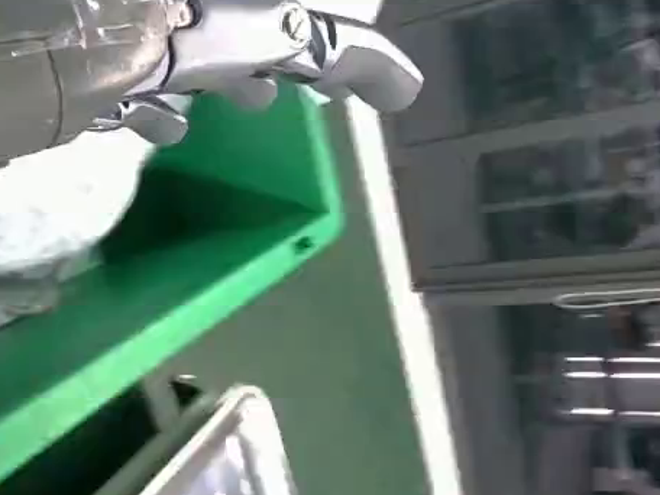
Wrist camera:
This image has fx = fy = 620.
<question>Tell me how much more distant point (x=410, y=120) is than point (x=298, y=138). No need to be exact. Write numbers in words.</question>
<answer>Two thousand three hundred eighty-three millimetres</answer>
<question>depth from camera for point (x=47, y=465)
No need to be exact. Write numbers in words.</question>
<answer>Two hundred ninety-eight millimetres</answer>
<question>480 millimetres — is point (x=120, y=372) closer than that to the camera? Return a boolean.</question>
<answer>True</answer>
<question>Along the viewing direction, how far away is point (x=149, y=216)? No need to be exact. Write numbers in words.</question>
<answer>Three hundred eighty millimetres</answer>
<question>What's the distance to point (x=22, y=316) from the camera position? No need to be exact. Write numbers in words.</question>
<answer>Two hundred sixty-five millimetres</answer>
<question>How far is point (x=298, y=138) from point (x=120, y=372)? No need to be exact. Write numbers in words.</question>
<answer>One hundred eighty-seven millimetres</answer>
<question>What's the camera depth reading for point (x=86, y=345)? No need to be exact. Write numbers in words.</question>
<answer>Two hundred twenty-one millimetres</answer>
